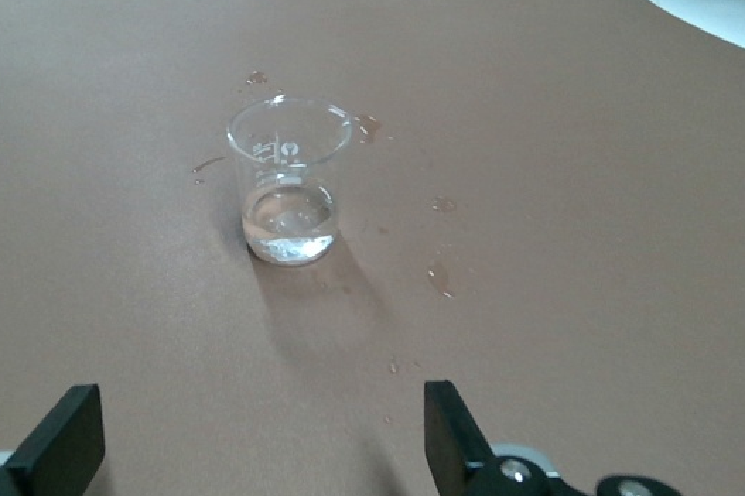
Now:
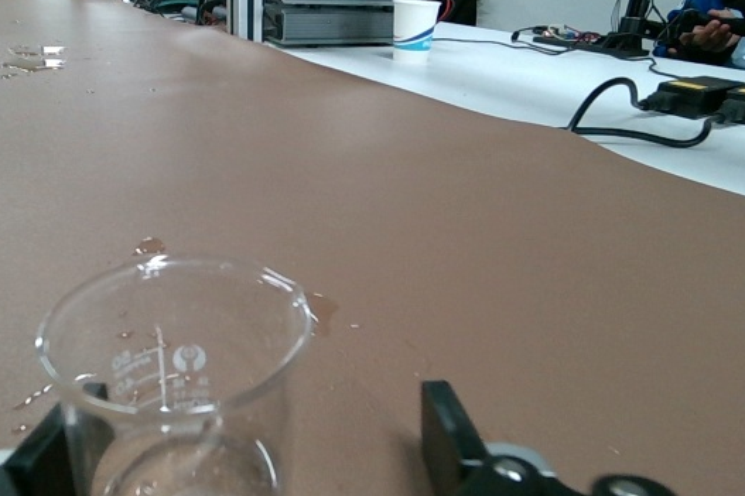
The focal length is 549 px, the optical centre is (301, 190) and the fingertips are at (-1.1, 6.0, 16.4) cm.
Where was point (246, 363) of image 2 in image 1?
[317, 152]
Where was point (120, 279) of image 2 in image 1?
[258, 107]
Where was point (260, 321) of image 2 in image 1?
[326, 131]
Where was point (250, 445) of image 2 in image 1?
[317, 189]
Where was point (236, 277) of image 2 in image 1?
[315, 108]
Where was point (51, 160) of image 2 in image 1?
[176, 4]
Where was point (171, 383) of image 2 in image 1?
[280, 161]
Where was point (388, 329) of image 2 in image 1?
[411, 142]
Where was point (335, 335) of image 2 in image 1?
[377, 143]
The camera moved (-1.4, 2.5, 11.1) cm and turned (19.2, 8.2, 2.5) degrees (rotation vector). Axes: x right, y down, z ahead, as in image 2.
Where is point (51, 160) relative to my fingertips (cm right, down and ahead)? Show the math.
In image 1: (176, 4)
Lens distortion: small
Without the rotation = (176, 4) rotated by (-19.2, -8.2, -2.5) degrees = (94, 198)
Parallax in x = 94 - 51 = 43 px
Pixels from centre = 94 - 301 = -207 px
Depth = (focal length * move right - pixels from centre * move ahead) / parallax = (549 * (-1.4) - (-207) * 11.1) / 43 = (-768.6 - (-2297.7)) / 43 = 1529.1 / 43 = 35.6 cm
Right of the camera = (x - centre x) * depth / focal length = (51 - 301) * 35.6 / 549 = -16.2 cm
Down from the camera = (y - centre y) * depth / focal length = (160 - 190) * 35.6 / 549 = -1.9 cm
From the fingertips = (right, down, depth) - fingertips = (-16.2, -1.9, 35.6) - (-1.1, 6.0, 16.4) = (-15.1, -7.9, 19.2) cm
Would the fingertips close on that exact spot? no
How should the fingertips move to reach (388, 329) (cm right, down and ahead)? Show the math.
In image 1: (411, 142)
Lens distortion: small
Without the rotation = (411, 142) rotated by (-19.2, -8.2, -2.5) degrees = (334, 325)
Parallax in x = 334 - 388 = -54 px
Pixels from centre = 334 - 301 = 33 px
Depth = (focal length * move right - pixels from centre * move ahead) / parallax = (549 * (-1.4) - 33 * 11.1) / (-54) = (-768.6 - 366.3) / (-54) = -1134.9 / (-54) = 21.0 cm
Right of the camera = (x - centre x) * depth / focal length = (388 - 301) * 21.0 / 549 = 3.3 cm
Down from the camera = (y - centre y) * depth / focal length = (329 - 190) * 21.0 / 549 = 5.3 cm
From the fingertips = (right, down, depth) - fingertips = (3.3, 5.3, 21.0) - (-1.1, 6.0, 16.4) = (4.4, -0.7, 4.6) cm
Would the fingertips close on that exact spot? no
